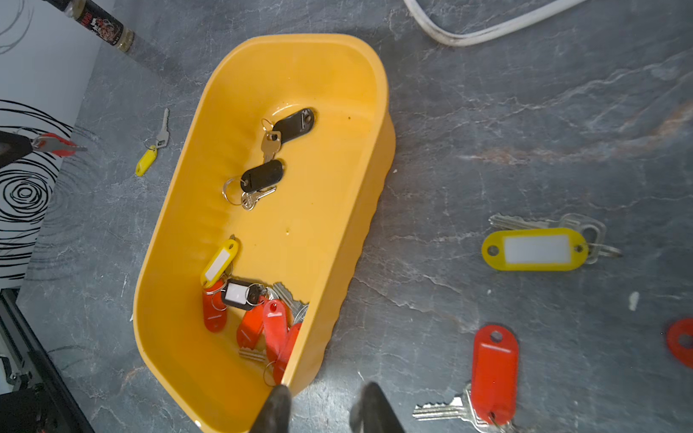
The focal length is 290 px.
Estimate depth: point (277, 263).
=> Approximately 240 mm.
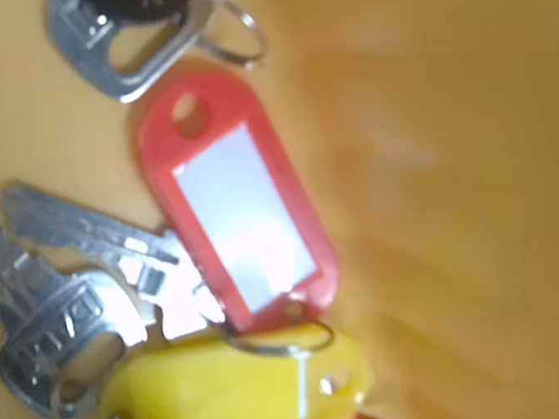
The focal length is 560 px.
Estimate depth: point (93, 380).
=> Approximately 95 mm.
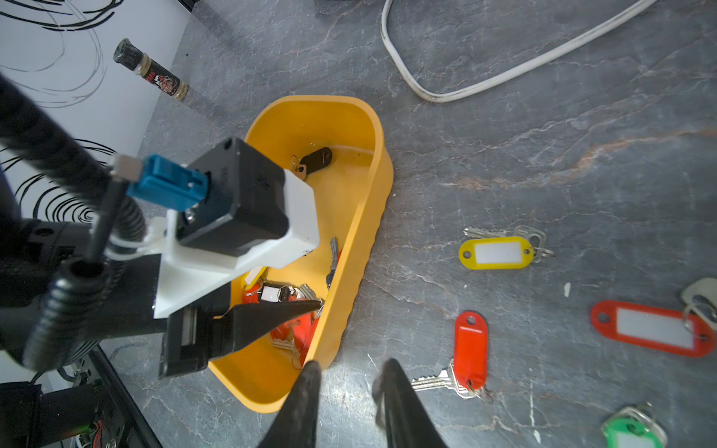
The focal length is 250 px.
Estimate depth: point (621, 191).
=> Approximately 165 mm.
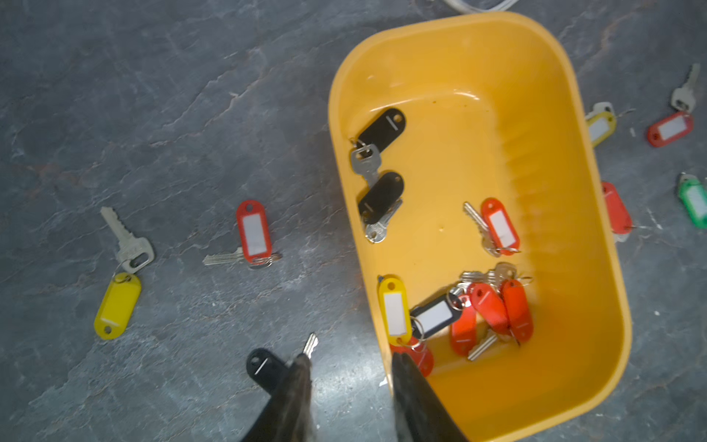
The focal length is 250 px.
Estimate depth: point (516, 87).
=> Approximately 197 mm.
